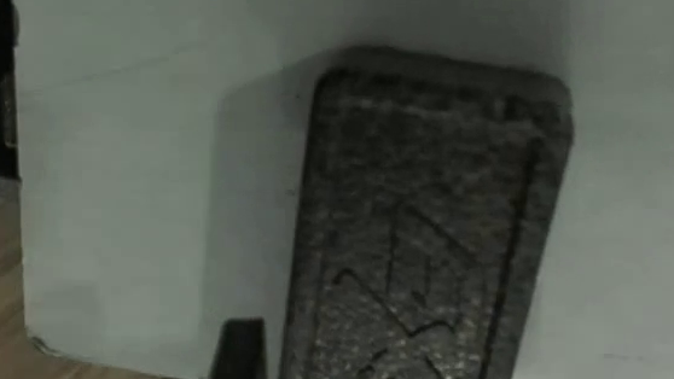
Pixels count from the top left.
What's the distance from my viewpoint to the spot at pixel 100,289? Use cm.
22.7
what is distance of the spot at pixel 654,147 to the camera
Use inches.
7.4
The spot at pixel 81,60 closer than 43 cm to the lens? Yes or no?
Yes
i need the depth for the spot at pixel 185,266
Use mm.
220
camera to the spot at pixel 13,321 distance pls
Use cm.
86.3
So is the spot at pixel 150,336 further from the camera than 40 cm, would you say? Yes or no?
No
